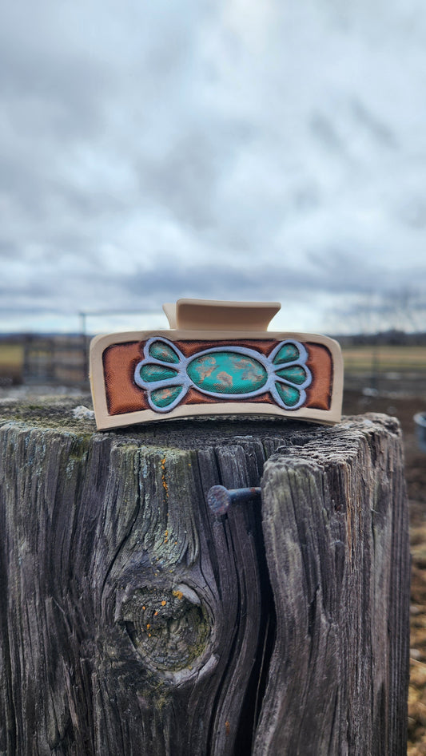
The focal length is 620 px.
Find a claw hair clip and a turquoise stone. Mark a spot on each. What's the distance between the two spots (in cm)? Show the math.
Claw hair clip: at (215, 369), depth ≈ 27.0 cm
Turquoise stone: at (227, 373), depth ≈ 27.0 cm
Difference across the image ≈ 0.6 cm
Depth difference = 27.0 - 27.0 = 0.0 cm
Total distance = √(difference across the image² + depth difference²) = √(0.6² + 0.0²) = 0.6 cm
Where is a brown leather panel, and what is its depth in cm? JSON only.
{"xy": [137, 395], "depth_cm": 25.6}
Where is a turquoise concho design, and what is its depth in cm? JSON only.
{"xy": [222, 373], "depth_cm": 27.0}
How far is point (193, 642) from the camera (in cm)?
21.5
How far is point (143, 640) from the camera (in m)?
0.22
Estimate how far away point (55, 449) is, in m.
0.24
